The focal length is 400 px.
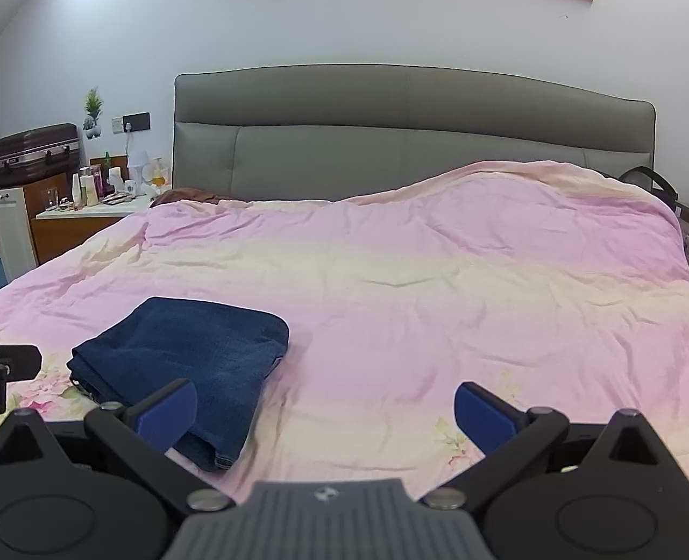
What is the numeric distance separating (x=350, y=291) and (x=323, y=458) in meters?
0.394

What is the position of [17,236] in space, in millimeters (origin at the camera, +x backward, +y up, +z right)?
(-1488, 224, -1608)

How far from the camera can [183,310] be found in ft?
1.964

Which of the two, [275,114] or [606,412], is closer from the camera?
[606,412]

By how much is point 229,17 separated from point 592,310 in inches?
65.43

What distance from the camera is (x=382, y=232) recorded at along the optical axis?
100.9 centimetres

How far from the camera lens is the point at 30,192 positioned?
1.432m

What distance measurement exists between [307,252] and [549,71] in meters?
1.186

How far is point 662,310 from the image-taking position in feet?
2.167

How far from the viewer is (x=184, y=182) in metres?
1.492

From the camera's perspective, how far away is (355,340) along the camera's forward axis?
61.4 cm

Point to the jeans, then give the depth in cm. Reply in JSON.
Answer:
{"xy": [183, 361], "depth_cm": 49.3}

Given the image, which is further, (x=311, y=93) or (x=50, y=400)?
(x=311, y=93)

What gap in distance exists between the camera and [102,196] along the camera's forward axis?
5.154ft

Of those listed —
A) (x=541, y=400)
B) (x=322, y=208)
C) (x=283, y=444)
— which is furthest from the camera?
(x=322, y=208)

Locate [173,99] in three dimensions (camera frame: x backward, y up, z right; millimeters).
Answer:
(-1565, 817, -761)

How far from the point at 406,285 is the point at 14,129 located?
2561 millimetres

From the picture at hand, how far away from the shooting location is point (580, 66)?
1.198m
